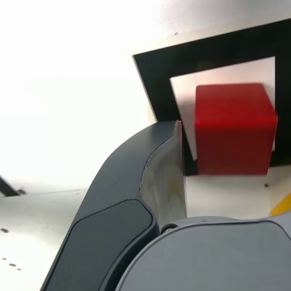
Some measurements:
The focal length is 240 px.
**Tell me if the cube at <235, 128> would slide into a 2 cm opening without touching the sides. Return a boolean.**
False

